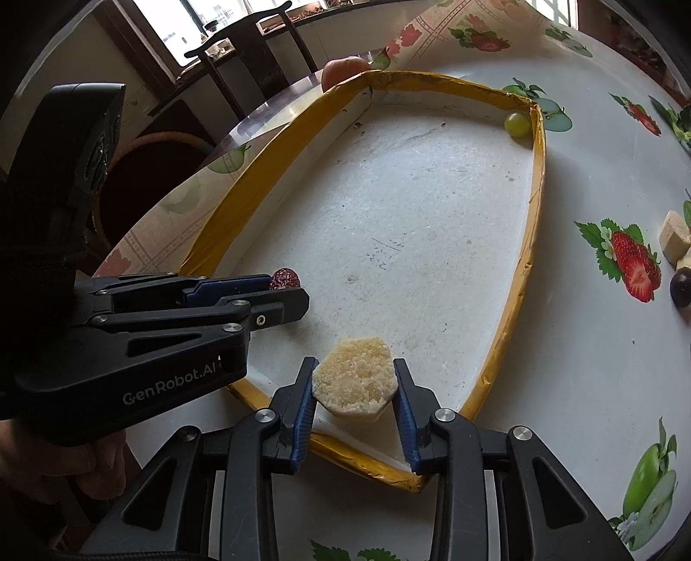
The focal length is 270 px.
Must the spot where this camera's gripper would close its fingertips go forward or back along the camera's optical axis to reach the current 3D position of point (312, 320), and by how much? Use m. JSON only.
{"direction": "forward", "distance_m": 0.027}

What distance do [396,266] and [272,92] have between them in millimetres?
1115

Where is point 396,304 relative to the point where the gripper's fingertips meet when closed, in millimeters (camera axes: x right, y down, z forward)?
(23, -32, 17)

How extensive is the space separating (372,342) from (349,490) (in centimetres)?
8.1

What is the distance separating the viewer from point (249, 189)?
178mm

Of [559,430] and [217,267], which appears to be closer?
[559,430]

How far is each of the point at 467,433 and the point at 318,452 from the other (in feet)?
0.192

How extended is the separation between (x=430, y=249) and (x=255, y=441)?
137 millimetres

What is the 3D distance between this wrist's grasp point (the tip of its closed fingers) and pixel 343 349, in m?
0.027

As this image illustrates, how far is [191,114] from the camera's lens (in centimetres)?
76.6

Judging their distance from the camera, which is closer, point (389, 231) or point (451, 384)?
point (451, 384)

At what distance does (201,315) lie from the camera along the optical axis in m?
0.085

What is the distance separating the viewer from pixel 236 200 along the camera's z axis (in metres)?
0.173

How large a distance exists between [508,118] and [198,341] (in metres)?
0.269

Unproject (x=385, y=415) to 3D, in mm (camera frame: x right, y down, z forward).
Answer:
(16, 59, 123)

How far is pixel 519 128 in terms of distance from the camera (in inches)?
6.32

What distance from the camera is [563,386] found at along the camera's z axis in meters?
0.102

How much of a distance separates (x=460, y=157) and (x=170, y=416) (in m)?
0.320

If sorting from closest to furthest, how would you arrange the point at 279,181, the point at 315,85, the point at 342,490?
1. the point at 342,490
2. the point at 279,181
3. the point at 315,85

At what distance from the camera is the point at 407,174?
0.187 m

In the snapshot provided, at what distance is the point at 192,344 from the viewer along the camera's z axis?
6.7 centimetres

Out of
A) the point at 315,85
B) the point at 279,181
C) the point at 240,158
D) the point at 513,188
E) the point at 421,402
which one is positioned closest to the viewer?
the point at 421,402

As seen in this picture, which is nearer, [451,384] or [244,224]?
[451,384]

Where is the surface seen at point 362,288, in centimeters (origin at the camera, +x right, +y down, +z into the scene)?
(0.6, -0.5, 15.7)

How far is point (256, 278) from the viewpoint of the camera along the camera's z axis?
0.153 m

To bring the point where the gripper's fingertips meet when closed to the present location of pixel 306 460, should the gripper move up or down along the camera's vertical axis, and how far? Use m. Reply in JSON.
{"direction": "down", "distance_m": 0.053}

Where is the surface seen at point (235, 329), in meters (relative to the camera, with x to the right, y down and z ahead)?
(-0.040, 0.011, 0.083)
